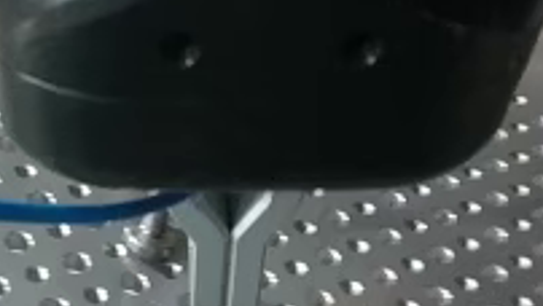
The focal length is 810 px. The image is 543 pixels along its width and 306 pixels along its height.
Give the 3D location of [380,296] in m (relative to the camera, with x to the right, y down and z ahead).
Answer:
(0.037, 0.049, 0.282)

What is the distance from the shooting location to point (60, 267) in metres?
0.252

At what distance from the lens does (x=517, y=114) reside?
0.384m

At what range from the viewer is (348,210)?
1.011ft

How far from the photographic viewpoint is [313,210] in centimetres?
30.3

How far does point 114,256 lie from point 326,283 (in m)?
0.073

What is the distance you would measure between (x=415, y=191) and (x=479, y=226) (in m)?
0.027

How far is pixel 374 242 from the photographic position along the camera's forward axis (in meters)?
0.300

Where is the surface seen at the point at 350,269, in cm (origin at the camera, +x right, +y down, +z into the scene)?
(2.8, 4.1, 28.7)

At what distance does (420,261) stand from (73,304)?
12.7 cm

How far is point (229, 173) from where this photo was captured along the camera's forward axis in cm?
9.2

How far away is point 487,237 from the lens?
1.046ft

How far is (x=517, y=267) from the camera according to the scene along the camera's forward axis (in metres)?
0.311

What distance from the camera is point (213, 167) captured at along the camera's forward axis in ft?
0.298

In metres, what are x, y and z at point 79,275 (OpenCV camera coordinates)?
(-0.061, 0.038, 0.252)
